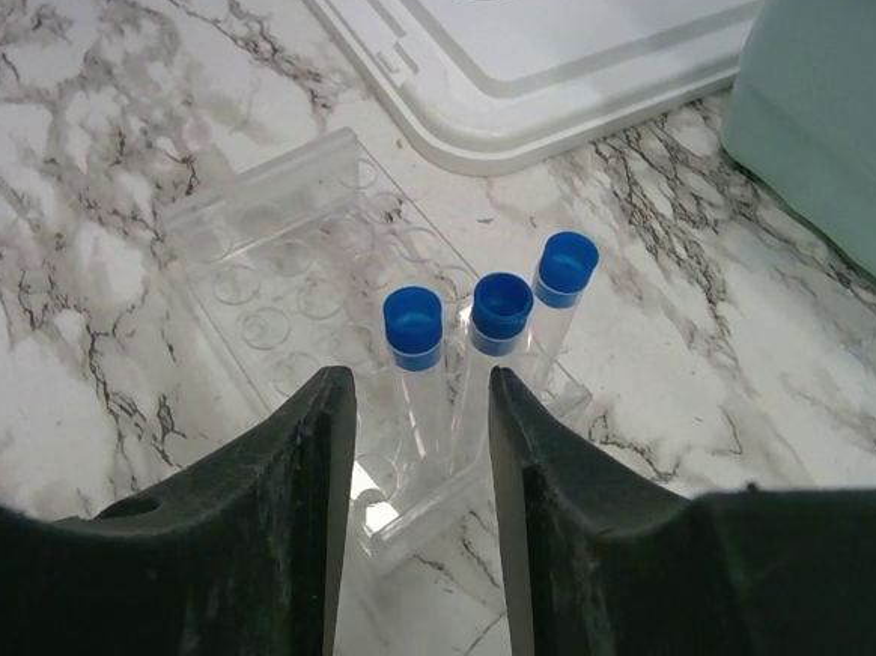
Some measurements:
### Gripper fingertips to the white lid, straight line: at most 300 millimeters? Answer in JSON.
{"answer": true}

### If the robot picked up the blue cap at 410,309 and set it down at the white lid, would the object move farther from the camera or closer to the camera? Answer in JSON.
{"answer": "farther"}

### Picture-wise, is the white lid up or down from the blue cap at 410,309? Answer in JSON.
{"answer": "up"}

